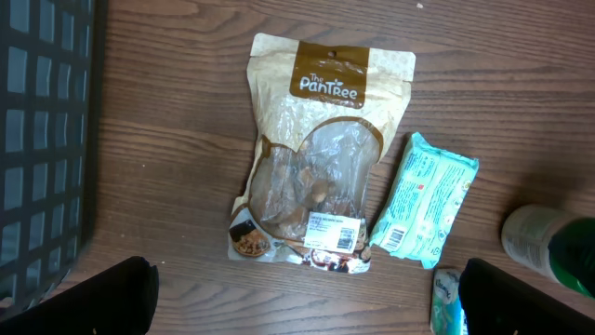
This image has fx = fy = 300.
**Question:** Work out how far left or right the beige Pantree snack pouch at (331, 91) is from the claw. Measure in millimetres. Digits only. Positive means left.
**Answer:** -30

**Question:** Looking at the gripper, is the bottle at (548, 235) off to its left or its right?
**Answer:** right

**Question:** What's the lateral misalignment of the teal packet at (437, 172) relative to the jaws? Measure in millimetres. Digits only. Use signs: + is left.
**Answer:** -134

**Question:** How far must the end effector move forward until its tips are level with the bottle at (548, 235)? Measure in millimetres. Digits only.
**Answer:** 148

**Question:** If the gripper moves 160 mm in the direction it points, is it still short of the beige Pantree snack pouch at (331, 91), or not? True or false?
**Answer:** True.

